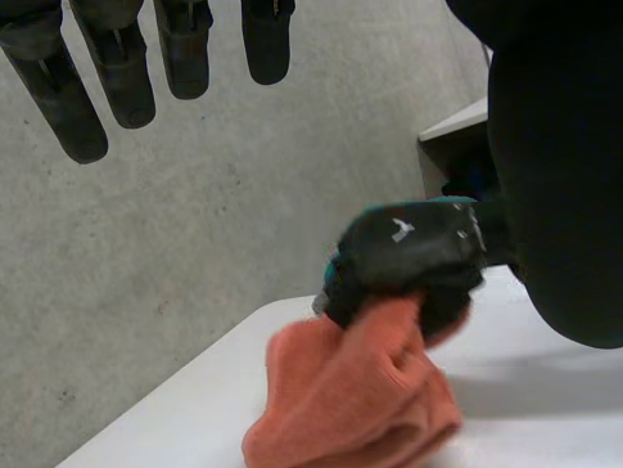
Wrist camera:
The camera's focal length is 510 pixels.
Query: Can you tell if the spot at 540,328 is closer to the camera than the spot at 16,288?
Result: Yes
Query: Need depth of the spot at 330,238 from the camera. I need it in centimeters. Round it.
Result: 126 centimeters
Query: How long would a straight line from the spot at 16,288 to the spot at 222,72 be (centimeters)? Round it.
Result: 61 centimeters
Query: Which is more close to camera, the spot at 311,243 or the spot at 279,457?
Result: The spot at 279,457
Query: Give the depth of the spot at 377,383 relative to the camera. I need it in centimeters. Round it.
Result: 33 centimeters
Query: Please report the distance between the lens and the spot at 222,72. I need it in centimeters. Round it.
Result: 106 centimeters
